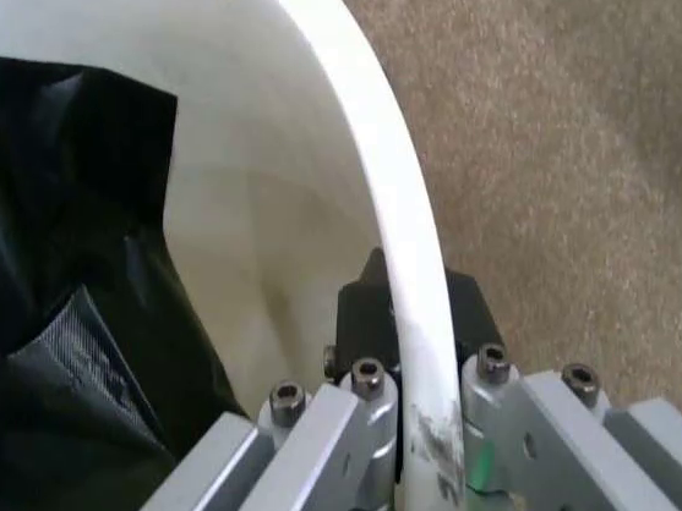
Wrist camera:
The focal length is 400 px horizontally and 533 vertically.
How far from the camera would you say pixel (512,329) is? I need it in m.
0.309 metres.
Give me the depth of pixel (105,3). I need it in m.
0.160 metres.
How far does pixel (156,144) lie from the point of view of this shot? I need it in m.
0.200 metres.
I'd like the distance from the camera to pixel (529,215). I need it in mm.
325 millimetres.
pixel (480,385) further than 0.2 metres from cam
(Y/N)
N.
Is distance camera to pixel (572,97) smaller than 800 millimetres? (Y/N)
Y.
